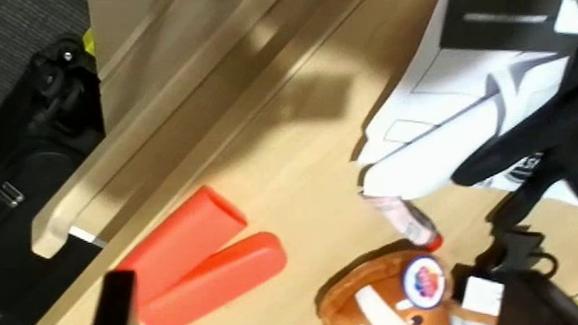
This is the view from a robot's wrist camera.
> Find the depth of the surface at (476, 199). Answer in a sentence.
The distance between the lens and the surface at (476, 199) is 513 mm.
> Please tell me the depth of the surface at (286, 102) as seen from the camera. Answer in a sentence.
The z-distance from the camera to the surface at (286, 102) is 425 mm.
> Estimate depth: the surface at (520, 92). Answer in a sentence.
The camera sees the surface at (520, 92) at a depth of 436 mm.
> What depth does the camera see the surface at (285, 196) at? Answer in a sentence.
The photo places the surface at (285, 196) at a depth of 467 mm.
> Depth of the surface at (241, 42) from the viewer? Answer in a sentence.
The camera is separated from the surface at (241, 42) by 465 mm.
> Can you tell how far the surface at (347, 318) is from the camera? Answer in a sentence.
The estimated depth of the surface at (347, 318) from the camera is 504 mm.
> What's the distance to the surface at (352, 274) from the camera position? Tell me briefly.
The surface at (352, 274) is at a depth of 509 mm.
